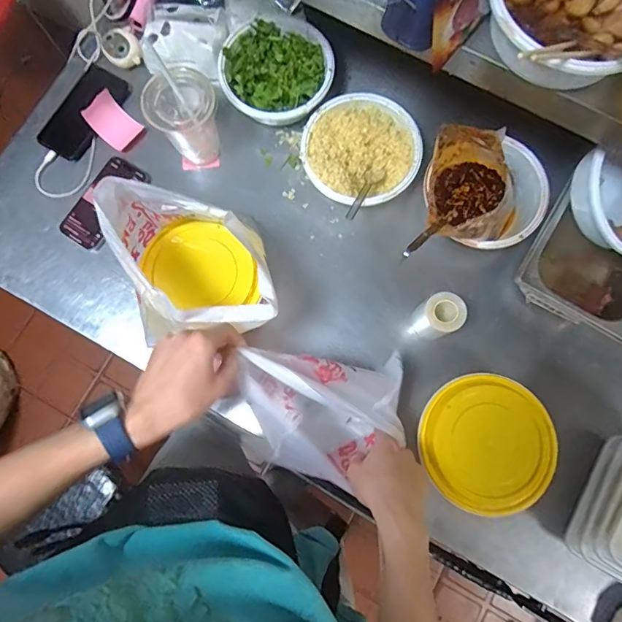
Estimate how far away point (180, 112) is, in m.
0.612
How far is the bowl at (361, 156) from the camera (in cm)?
67.0
